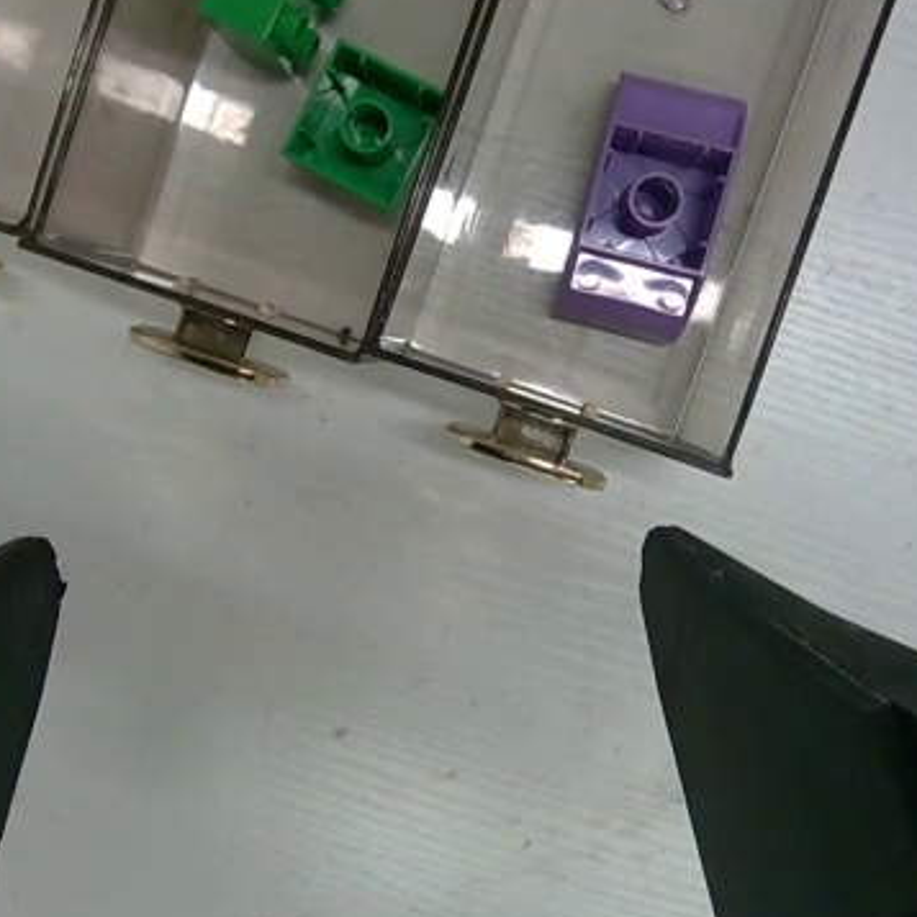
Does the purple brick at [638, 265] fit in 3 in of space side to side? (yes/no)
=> yes
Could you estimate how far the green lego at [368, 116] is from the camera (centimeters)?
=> 25.5 cm
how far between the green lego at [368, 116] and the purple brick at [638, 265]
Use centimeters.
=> 7.7 cm
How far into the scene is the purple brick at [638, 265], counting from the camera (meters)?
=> 0.246 m
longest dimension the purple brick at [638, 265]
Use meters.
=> 0.060 m
